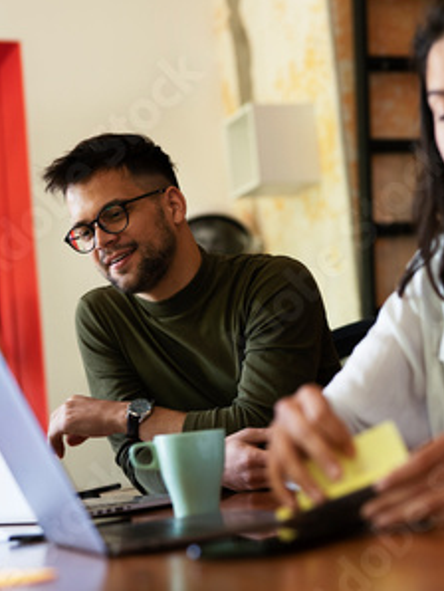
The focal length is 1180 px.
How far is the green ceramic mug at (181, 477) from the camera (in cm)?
136.3
